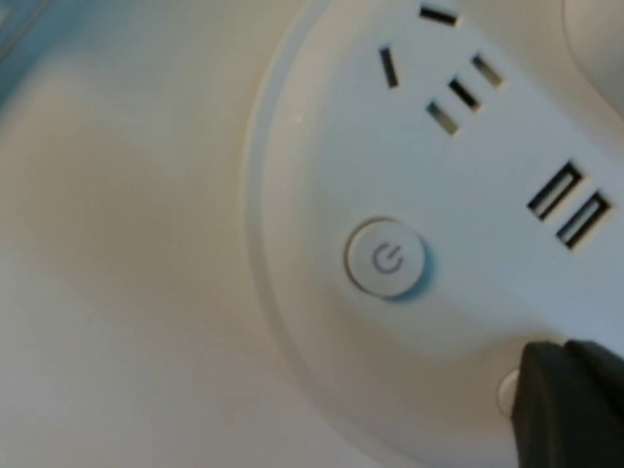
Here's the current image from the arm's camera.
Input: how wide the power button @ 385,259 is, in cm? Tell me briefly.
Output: For the power button @ 385,259, the width is 1.5 cm.
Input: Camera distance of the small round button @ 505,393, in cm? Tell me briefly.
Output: The small round button @ 505,393 has a depth from the camera of 11.7 cm.
